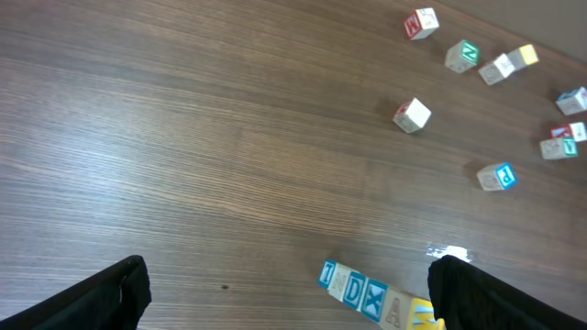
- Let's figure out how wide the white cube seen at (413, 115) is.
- Approximately 3.8 cm
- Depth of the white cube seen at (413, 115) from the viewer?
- Approximately 37.8 cm
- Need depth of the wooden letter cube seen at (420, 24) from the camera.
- Approximately 40.8 cm
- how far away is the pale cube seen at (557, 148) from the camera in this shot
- Approximately 45.4 cm
